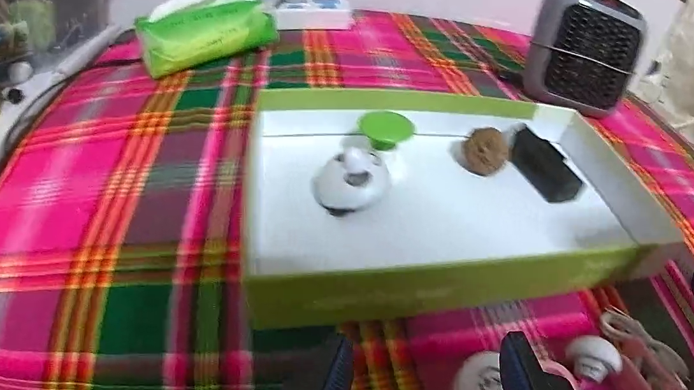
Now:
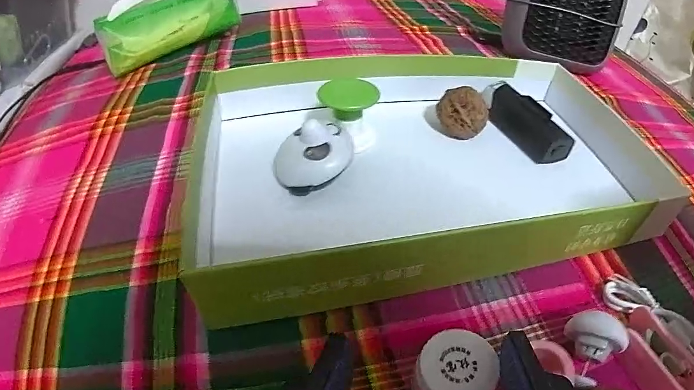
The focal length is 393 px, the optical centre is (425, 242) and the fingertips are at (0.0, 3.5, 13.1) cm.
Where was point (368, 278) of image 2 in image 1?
[401, 296]
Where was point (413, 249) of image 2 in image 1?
[440, 273]
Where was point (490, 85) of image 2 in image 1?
[512, 127]
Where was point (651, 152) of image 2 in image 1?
[652, 198]
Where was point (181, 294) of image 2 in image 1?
[225, 295]
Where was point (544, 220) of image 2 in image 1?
[553, 255]
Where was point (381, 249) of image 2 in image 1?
[412, 272]
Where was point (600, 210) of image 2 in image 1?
[603, 249]
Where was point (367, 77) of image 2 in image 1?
[401, 110]
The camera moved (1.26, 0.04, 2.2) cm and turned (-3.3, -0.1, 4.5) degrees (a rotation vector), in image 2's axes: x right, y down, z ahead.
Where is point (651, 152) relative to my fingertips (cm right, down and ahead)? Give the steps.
Same point in image 1: (652, 198)
Lens distortion: too large to triangulate
Estimated depth: about 20.0 cm
Right of the camera: about 13.3 cm
Down from the camera: about -5.3 cm
Offset = (right, down, depth) - fingertips = (13.3, -5.3, 20.0) - (0.0, 3.5, 13.1) = (13.3, -8.8, 6.9) cm
Between the fingers? no
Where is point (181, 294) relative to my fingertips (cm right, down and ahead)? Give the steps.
Same point in image 1: (225, 295)
Lens distortion: too large to triangulate
Estimated depth: about 13.7 cm
Right of the camera: about -9.9 cm
Down from the camera: about 2.1 cm
Offset = (right, down, depth) - fingertips = (-9.9, 2.1, 13.7) - (0.0, 3.5, 13.1) = (-9.9, -1.4, 0.6) cm
Between the fingers? no
